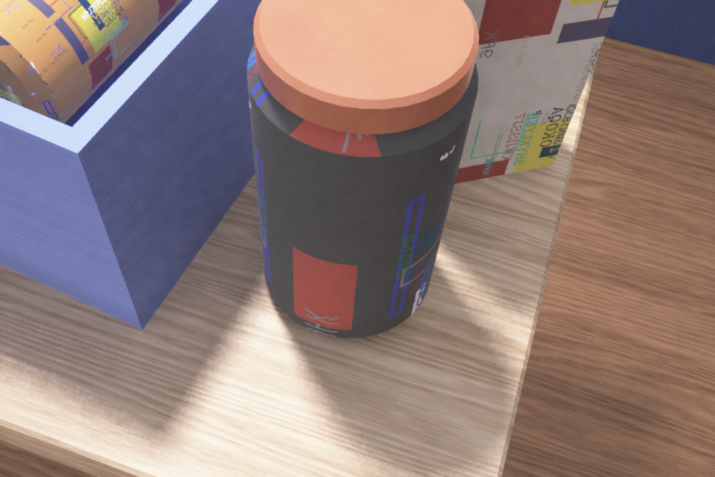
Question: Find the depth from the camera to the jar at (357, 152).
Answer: 242 millimeters.

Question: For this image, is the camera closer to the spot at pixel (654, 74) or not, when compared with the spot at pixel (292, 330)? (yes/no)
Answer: No.

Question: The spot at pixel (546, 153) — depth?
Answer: 404 millimeters.

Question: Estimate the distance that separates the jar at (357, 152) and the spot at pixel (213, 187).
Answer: 135 millimeters.

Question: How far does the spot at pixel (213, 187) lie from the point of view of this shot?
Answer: 358 millimeters.

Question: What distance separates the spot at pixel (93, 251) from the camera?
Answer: 302 millimeters.

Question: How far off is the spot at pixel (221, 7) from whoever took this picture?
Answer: 300 millimeters.

